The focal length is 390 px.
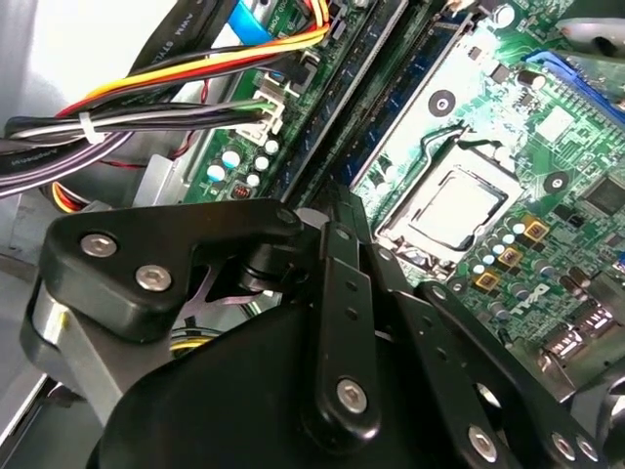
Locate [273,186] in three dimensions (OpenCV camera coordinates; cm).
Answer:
(-1.7, -2.0, 17.4)

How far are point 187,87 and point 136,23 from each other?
0.032 meters

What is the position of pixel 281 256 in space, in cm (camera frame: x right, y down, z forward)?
(-0.9, 0.7, 11.2)

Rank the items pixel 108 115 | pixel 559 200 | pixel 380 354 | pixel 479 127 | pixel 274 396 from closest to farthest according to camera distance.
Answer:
pixel 274 396, pixel 380 354, pixel 108 115, pixel 479 127, pixel 559 200

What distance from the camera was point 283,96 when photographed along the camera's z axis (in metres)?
0.156

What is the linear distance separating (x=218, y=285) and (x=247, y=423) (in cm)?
5.4

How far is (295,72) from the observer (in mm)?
129

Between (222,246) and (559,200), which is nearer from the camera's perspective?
(222,246)

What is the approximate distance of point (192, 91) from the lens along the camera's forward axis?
0.559 feet

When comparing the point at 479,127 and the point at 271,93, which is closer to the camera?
the point at 271,93

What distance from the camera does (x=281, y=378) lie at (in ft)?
0.234

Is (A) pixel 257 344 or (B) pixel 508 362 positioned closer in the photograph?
(A) pixel 257 344

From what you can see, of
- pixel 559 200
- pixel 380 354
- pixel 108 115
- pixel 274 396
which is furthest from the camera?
pixel 559 200

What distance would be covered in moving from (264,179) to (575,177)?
0.499 ft

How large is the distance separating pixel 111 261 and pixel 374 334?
0.055 m

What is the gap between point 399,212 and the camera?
191 millimetres

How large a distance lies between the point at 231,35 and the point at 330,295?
10.0 cm

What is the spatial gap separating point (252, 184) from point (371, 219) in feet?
0.206

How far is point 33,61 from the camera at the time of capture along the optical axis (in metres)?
0.170

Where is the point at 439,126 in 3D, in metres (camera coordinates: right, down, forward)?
(0.057, -0.047, 0.172)

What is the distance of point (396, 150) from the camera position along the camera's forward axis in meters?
0.177

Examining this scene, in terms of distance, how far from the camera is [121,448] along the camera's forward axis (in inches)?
2.00

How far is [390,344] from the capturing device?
0.308ft
